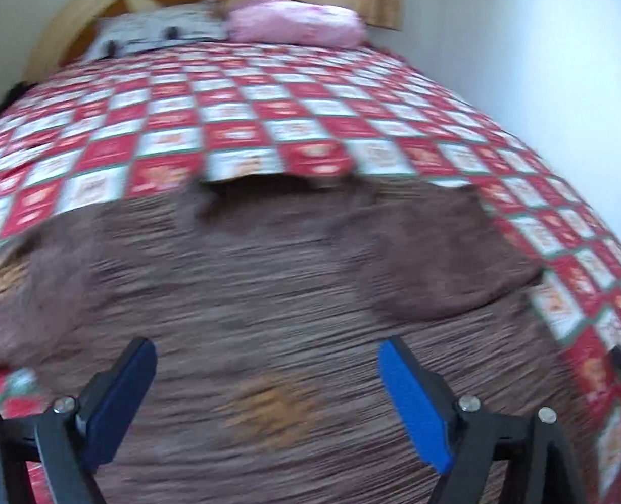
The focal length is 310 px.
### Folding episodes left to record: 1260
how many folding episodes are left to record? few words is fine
1260 episodes left

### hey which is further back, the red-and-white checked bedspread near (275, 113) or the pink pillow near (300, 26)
pink pillow

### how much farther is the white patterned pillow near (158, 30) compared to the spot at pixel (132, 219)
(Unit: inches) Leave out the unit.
25.7

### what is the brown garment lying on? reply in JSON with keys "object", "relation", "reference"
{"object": "brown garment", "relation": "on", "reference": "bed"}

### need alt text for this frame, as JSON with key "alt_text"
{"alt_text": "Gripper view of a brown garment spread out on a bed with a checked cover"}

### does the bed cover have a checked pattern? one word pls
Yes

